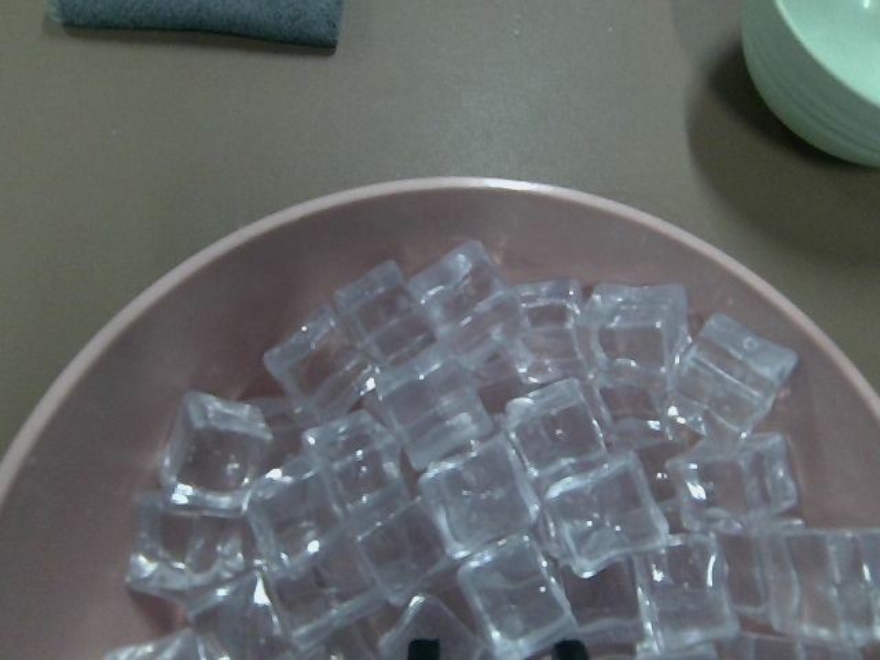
### Determine the physical width of the ice at (222, 439). Report lengths in millimeters.
24 mm.

### Can you tell how far the ice at (222, 439) is from the camera? Report lengths in millimeters.
158 mm.

